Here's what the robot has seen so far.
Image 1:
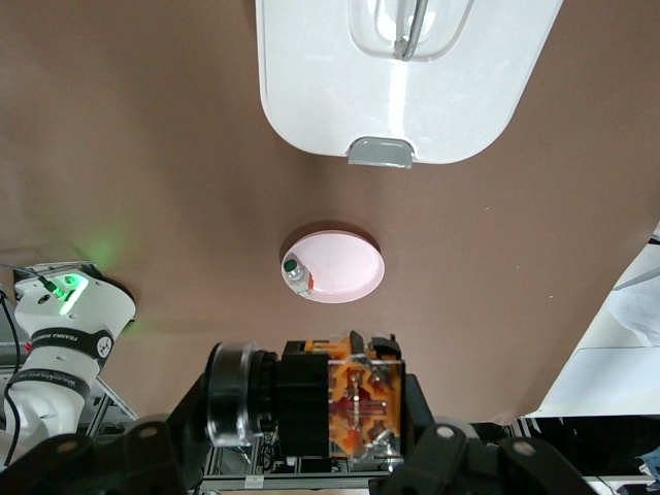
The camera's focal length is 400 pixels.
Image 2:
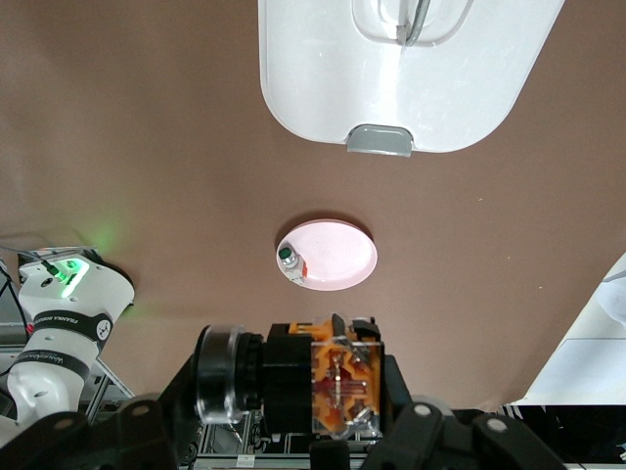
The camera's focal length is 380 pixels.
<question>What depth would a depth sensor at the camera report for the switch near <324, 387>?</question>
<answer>5.1 in</answer>
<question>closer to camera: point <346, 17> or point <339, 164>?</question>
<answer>point <346, 17></answer>
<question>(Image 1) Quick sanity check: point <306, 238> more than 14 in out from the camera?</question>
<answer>yep</answer>
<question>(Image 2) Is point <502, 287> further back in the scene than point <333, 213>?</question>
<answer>yep</answer>
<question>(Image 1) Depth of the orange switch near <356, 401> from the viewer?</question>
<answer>5.2 in</answer>
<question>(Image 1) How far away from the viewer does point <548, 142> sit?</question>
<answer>21.8 in</answer>
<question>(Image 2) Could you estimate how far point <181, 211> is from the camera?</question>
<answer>25.2 in</answer>
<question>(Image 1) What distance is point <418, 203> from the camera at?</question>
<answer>24.7 in</answer>
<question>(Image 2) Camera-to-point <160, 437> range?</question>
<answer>3.7 in</answer>
